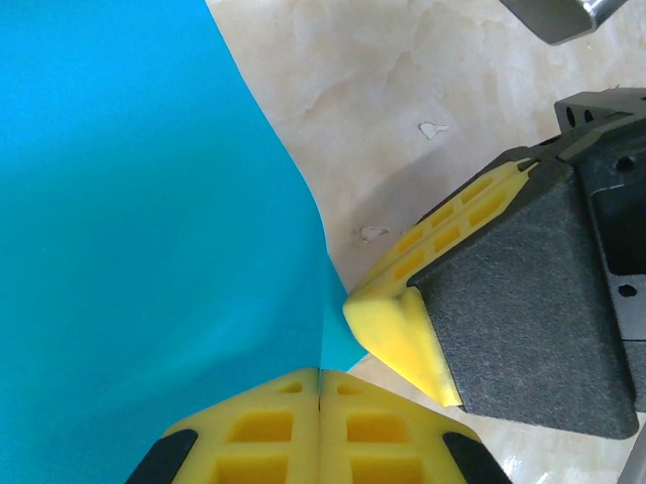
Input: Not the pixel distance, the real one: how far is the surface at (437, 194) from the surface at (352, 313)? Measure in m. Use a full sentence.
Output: The Euclidean distance from the surface at (437, 194) to the surface at (352, 313) measures 0.068 m.
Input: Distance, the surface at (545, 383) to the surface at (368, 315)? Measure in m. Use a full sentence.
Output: From the surface at (545, 383) to the surface at (368, 315) it is 0.043 m.
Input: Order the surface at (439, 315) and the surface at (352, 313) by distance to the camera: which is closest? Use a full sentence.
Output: In the comparison between the surface at (439, 315) and the surface at (352, 313), the closer to the camera is the surface at (439, 315).
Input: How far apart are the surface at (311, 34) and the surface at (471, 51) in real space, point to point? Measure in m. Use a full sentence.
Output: The surface at (311, 34) and the surface at (471, 51) are 0.084 m apart.
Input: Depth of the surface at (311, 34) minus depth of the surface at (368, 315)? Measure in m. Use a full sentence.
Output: The surface at (311, 34) is farther from the camera than the surface at (368, 315) by 0.024 m.
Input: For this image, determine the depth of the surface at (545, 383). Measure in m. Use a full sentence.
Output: Measured from the camera, the surface at (545, 383) is 0.085 m away.
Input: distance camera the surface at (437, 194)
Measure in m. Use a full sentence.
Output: Measured from the camera, the surface at (437, 194) is 0.156 m away.
